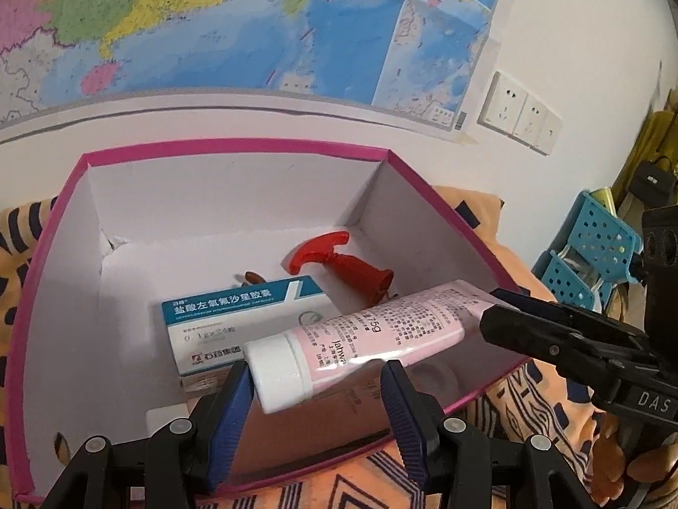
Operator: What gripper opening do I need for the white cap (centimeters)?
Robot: 1.9 cm.
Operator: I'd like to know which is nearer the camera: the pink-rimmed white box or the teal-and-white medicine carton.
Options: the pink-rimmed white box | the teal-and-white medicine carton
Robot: the teal-and-white medicine carton
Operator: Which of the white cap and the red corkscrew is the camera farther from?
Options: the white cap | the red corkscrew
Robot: the red corkscrew
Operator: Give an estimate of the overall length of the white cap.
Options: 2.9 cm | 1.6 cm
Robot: 2.9 cm
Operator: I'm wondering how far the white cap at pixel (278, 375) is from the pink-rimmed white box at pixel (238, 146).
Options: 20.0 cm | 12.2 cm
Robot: 20.0 cm
